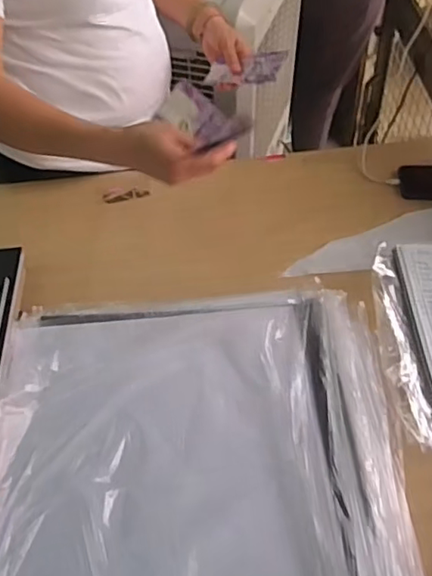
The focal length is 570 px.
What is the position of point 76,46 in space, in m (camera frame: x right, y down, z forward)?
(-0.230, -0.396, 0.914)

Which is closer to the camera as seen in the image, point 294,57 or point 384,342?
point 384,342

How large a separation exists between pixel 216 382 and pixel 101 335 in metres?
0.173

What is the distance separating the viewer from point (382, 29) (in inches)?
86.29

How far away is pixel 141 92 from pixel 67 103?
131mm

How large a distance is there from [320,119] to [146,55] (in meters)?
1.203

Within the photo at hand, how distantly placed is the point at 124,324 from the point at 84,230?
10.14 inches

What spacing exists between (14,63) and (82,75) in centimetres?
10.7

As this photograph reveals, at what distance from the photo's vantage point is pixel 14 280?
2.757ft

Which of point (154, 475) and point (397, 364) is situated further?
point (397, 364)

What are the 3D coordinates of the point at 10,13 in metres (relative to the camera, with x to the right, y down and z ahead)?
(-0.315, -0.423, 0.853)

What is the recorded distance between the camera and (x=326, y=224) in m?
0.945

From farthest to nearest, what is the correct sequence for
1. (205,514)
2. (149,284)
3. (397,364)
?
(149,284) > (397,364) > (205,514)

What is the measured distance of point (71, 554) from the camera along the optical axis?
2.067 feet

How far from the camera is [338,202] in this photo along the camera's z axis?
97.4cm

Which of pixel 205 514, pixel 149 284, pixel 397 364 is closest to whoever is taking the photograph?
pixel 205 514

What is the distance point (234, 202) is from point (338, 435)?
17.81 inches

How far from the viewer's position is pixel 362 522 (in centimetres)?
61.5

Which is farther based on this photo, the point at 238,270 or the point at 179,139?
the point at 238,270

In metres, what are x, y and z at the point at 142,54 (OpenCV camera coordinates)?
(-0.129, -0.408, 0.977)

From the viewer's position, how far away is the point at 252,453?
2.250 ft

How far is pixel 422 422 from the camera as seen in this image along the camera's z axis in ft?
2.373

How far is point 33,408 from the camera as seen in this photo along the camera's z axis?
738 mm
